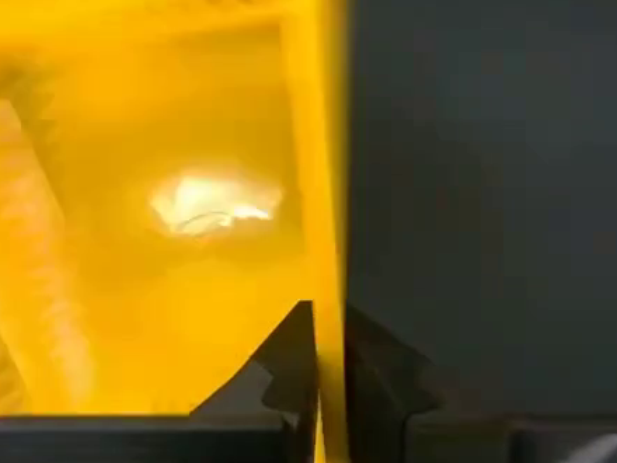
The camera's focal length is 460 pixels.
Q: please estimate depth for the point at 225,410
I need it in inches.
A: 2.3
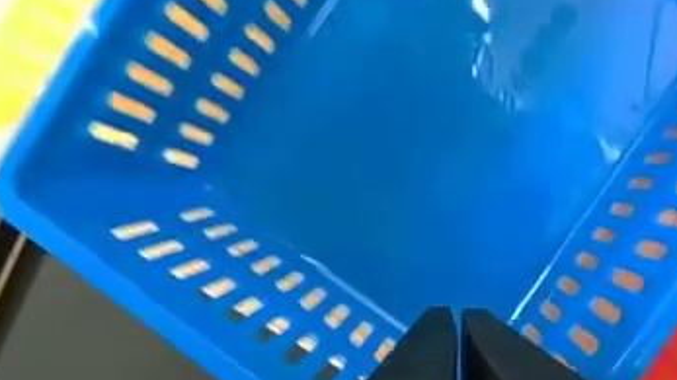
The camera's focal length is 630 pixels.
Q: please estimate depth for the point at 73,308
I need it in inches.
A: 13.3
